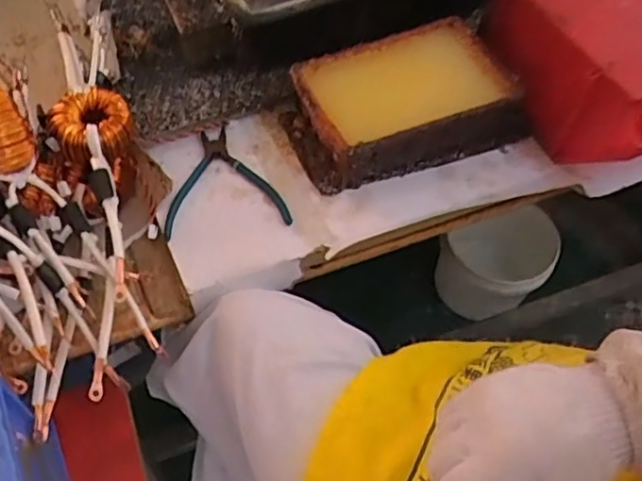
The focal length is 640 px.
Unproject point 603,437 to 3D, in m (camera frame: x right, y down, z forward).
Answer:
(0.150, 0.106, 0.372)

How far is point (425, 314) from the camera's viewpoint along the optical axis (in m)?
1.478

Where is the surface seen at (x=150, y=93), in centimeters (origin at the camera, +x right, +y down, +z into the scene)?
(-20.1, -17.4, 72.8)

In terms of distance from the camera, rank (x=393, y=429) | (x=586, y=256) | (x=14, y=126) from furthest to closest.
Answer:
1. (x=586, y=256)
2. (x=14, y=126)
3. (x=393, y=429)

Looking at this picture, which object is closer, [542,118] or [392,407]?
[392,407]

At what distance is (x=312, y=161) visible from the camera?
67.4 cm

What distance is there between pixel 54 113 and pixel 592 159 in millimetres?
518

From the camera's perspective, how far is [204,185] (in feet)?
2.148

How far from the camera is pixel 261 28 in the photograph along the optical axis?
0.689m

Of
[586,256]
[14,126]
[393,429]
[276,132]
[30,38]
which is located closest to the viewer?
[393,429]

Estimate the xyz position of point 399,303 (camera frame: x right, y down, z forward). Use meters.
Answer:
(0.168, 0.138, 1.449)

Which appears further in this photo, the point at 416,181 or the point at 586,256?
the point at 586,256

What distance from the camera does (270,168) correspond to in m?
0.672

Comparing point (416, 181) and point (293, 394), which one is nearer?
point (293, 394)

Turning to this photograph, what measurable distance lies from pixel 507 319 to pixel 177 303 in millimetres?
828

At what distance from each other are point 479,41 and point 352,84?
0.128 meters

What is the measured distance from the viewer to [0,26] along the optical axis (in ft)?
2.611

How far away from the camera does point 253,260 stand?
0.615 metres

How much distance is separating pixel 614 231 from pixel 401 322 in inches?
18.08

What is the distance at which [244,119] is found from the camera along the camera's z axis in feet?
2.319

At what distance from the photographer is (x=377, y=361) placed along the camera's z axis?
0.559m

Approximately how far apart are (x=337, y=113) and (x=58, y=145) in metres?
0.294

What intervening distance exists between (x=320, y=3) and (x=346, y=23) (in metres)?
0.052
